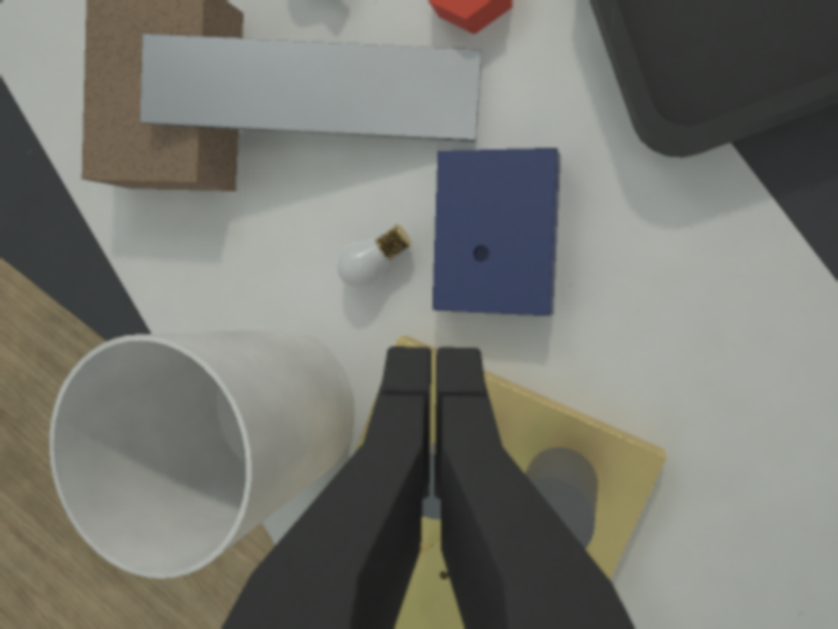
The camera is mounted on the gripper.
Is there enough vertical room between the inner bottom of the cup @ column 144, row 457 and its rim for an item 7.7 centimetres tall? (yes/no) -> Yes.
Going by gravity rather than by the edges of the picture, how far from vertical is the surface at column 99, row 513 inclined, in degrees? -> 2
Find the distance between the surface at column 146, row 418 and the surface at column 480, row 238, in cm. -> 19.2
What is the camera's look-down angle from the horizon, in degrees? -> 72
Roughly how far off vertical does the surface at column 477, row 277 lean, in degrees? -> 90
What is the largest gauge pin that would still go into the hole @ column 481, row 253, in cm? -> 0.8
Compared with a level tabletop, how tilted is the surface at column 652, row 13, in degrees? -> 0
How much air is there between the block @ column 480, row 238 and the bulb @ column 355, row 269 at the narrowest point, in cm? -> 1.5
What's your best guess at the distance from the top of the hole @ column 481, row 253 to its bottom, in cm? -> 0.6
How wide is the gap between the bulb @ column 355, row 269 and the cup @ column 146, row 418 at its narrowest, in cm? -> 3.8
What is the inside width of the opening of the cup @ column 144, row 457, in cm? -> 9.6
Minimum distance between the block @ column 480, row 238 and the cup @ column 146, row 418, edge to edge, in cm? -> 6.5
